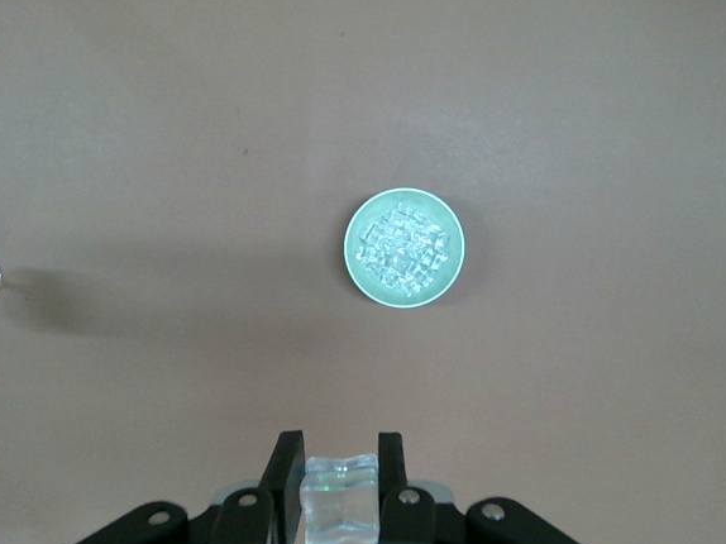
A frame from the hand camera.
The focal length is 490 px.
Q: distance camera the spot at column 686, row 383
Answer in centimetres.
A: about 62.3 cm
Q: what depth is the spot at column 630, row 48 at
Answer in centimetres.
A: about 56.2 cm
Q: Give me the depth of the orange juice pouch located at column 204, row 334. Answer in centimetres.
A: No orange juice pouch in view, so I can't say.
